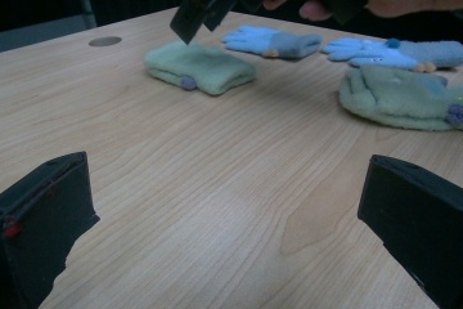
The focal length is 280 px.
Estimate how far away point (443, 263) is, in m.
0.064
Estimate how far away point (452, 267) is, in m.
0.062
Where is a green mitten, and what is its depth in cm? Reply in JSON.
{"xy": [192, 66], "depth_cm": 28.3}
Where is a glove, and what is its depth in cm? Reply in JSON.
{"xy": [270, 43], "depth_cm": 34.9}
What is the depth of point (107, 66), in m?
0.346
